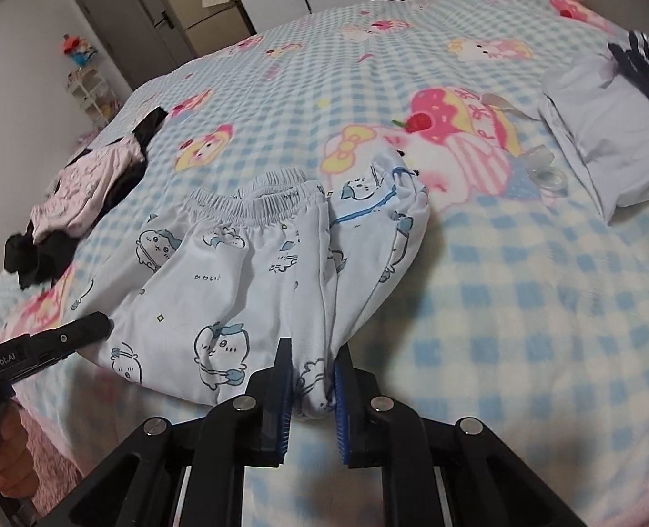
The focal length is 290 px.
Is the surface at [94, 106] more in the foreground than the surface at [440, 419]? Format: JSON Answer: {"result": false}
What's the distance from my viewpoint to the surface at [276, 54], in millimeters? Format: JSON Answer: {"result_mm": 607}
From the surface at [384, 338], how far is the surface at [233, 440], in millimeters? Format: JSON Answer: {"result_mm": 103}
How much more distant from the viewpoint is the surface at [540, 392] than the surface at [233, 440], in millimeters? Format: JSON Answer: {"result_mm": 45}
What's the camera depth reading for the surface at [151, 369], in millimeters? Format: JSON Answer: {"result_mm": 138}
